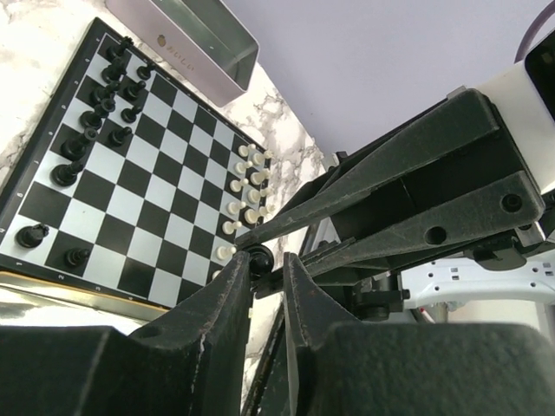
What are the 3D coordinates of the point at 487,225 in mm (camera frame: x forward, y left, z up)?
(158, -90, -8)

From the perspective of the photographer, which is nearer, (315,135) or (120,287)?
(120,287)

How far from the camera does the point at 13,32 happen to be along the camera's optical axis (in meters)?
0.346

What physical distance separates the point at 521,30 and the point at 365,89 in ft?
0.793

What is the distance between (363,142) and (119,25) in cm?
47.1

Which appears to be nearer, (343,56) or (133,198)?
(133,198)

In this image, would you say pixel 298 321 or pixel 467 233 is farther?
pixel 467 233

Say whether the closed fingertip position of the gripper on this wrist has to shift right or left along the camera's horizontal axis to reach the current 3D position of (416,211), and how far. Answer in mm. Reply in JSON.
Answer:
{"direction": "right", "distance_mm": 72}

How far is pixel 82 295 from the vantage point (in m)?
0.289

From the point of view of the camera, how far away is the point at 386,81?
64.5 centimetres

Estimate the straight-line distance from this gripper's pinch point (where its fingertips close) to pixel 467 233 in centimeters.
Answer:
8.8

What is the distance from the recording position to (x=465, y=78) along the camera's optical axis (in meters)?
0.603

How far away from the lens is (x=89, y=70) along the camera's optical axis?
0.376m

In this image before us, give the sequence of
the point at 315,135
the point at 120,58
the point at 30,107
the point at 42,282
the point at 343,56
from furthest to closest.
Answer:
the point at 315,135 > the point at 343,56 > the point at 120,58 > the point at 30,107 > the point at 42,282

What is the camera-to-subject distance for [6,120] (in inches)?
12.65

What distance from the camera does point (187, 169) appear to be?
0.440 metres

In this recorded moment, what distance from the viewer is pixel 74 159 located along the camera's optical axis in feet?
1.104

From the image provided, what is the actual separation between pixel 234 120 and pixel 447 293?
37.5 cm

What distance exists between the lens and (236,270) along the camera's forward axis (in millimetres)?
118

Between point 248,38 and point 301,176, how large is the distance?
23.6 cm

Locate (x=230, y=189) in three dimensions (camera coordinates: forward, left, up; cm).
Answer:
(48.7, 6.1, 2.4)

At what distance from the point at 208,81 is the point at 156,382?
50.1 centimetres

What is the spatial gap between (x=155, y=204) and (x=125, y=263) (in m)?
0.072

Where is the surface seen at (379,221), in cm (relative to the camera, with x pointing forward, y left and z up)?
(19.4, -5.3, -0.7)

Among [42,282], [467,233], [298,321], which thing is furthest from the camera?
[42,282]

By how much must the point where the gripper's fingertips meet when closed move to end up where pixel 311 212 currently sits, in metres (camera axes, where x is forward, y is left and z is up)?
(0.012, -0.019, 0.019)

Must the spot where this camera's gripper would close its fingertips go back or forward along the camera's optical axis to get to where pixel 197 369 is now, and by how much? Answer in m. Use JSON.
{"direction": "back", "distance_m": 0.097}
